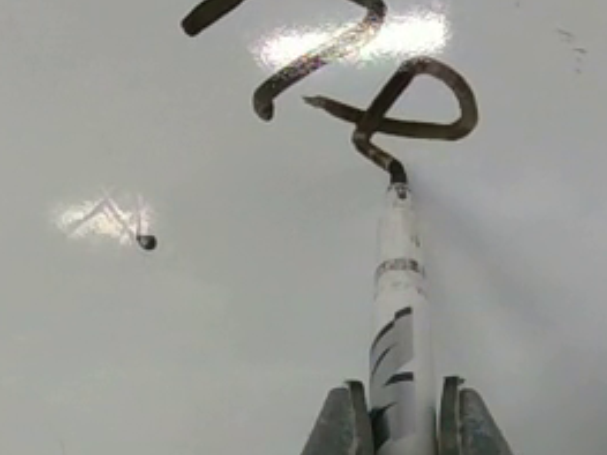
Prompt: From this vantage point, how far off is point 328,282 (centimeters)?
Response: Depth: 19.7 cm.

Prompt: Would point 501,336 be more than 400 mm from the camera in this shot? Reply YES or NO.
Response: NO

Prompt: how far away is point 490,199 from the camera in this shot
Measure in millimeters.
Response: Looks like 181 mm.

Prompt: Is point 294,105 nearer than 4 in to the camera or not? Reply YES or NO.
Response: NO

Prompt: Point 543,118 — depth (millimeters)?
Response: Roughly 173 mm from the viewpoint.

